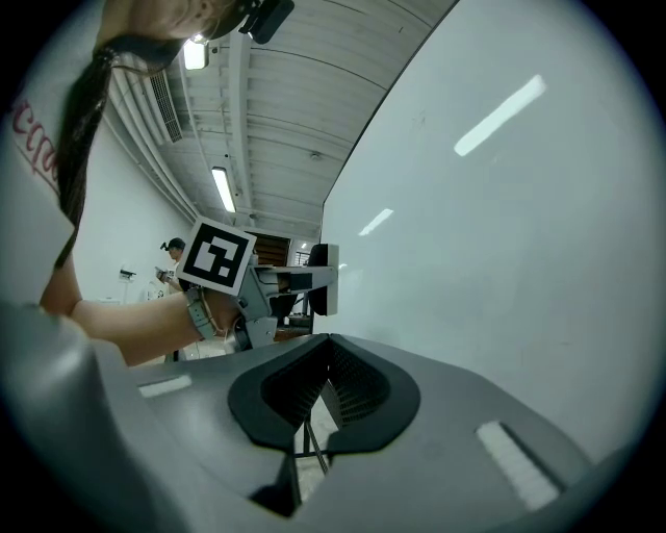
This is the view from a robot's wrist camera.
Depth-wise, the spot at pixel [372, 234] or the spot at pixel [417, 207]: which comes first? spot at pixel [417, 207]
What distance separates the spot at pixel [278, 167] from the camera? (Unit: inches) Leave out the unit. 71.2
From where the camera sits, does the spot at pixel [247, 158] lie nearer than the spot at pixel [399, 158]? nope
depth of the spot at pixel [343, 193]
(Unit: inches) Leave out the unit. 21.8
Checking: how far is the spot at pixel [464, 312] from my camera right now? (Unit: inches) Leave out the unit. 5.6
